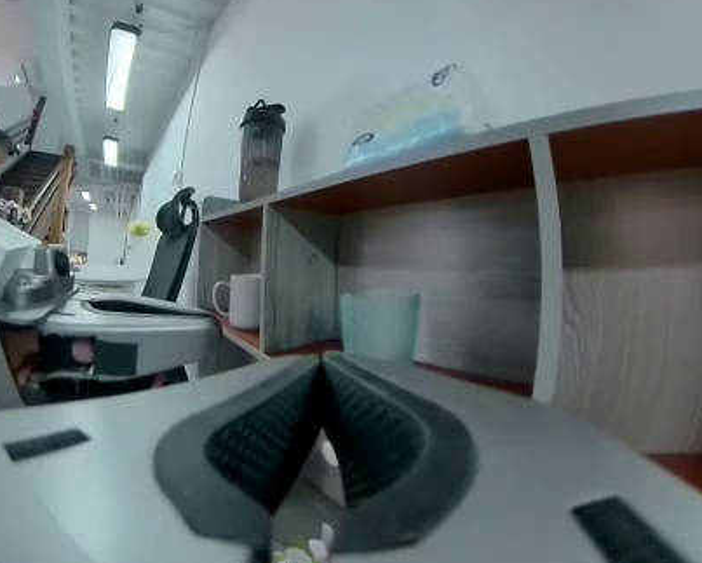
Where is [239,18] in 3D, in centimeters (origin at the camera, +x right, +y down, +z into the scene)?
(-48.8, -118.3, 75.6)

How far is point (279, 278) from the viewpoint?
0.35 metres

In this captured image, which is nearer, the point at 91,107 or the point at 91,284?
the point at 91,284

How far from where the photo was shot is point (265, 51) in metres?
0.57

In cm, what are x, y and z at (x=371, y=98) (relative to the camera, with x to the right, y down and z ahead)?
(4.0, -28.3, 35.1)

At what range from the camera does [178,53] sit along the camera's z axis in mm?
1343

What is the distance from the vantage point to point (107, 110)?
181.7 cm

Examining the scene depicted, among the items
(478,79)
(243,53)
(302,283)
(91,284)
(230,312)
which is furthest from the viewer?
(91,284)

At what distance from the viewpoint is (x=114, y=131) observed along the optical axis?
7.375 ft

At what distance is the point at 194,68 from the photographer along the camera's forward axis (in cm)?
126.4

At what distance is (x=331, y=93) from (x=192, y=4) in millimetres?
1830

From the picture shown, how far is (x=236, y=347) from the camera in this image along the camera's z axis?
2.061ft

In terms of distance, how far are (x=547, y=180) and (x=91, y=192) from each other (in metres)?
4.67

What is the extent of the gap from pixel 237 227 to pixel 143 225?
3.913 ft

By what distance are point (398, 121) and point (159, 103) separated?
318.9 centimetres

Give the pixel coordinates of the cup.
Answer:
[377,321]

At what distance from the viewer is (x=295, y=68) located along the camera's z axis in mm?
479

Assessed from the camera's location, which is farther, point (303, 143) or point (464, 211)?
point (303, 143)
